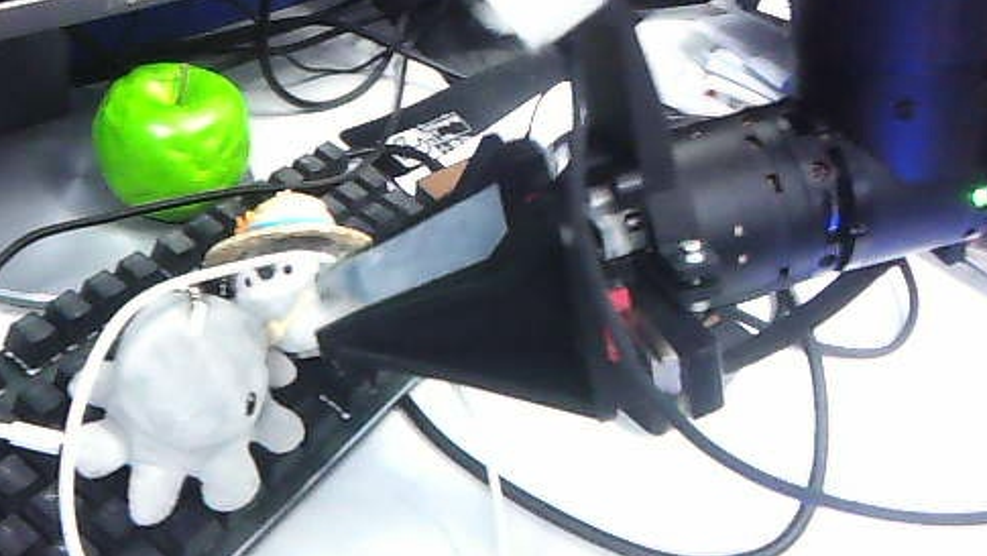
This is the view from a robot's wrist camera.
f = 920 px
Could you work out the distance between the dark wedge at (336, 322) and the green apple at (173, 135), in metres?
~0.210 m
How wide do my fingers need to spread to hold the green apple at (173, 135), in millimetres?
Around 79 mm across.
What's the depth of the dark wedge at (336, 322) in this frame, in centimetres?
Approximately 28.4 cm.
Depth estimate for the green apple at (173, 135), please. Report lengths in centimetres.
That's 45.8 cm.
